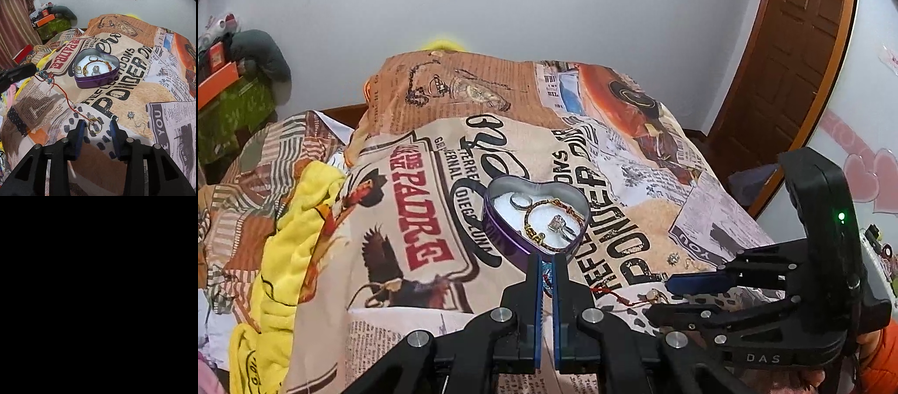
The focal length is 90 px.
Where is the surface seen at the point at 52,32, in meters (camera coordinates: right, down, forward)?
(-0.575, -0.839, 0.869)

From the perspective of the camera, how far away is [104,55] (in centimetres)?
20.1

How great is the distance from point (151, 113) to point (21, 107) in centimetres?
25.6

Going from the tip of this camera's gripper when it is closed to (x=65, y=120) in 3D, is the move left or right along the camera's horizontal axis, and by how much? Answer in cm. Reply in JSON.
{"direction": "left", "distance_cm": 4.3}

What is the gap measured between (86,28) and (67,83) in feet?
2.636

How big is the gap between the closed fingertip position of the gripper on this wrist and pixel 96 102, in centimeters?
3.5

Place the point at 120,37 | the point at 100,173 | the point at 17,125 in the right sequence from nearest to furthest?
the point at 100,173
the point at 17,125
the point at 120,37

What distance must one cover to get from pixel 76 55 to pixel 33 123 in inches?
8.31

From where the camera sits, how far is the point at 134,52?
0.219 meters

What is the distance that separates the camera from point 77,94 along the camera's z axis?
0.182 m

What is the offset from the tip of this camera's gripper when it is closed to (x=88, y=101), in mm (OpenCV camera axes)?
(-13, -34, 20)

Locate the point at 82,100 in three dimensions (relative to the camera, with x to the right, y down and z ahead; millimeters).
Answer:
(-28, 4, 168)

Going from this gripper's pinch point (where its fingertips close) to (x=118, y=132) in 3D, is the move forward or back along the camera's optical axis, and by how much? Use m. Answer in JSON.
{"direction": "back", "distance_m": 0.038}

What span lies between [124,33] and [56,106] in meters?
0.410

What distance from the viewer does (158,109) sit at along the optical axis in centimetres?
13.3

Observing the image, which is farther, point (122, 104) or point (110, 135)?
point (122, 104)

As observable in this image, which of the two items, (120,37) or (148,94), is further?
(120,37)

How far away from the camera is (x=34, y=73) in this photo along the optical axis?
10.4cm

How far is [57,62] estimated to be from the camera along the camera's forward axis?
0.219 m

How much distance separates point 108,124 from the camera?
0.120 metres

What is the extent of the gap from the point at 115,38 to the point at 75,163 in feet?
1.180

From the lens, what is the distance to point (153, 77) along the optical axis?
0.181 meters

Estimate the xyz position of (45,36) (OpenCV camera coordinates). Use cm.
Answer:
(-89.4, -106.0, 115.1)

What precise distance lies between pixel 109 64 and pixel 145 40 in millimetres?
310

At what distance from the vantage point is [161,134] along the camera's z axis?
0.363ft

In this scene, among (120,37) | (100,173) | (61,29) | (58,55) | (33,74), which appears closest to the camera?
(100,173)

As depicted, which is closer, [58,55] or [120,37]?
[58,55]
